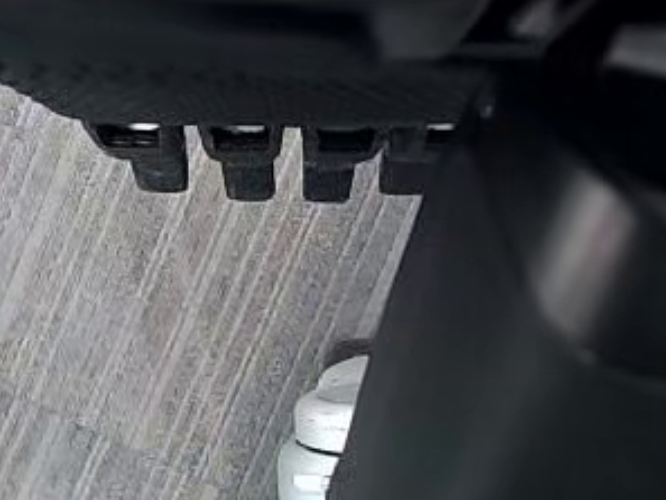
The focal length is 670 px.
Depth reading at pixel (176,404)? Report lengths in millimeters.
About 574 millimeters
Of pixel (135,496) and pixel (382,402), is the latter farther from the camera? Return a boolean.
False
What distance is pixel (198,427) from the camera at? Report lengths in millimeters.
About 574 millimeters
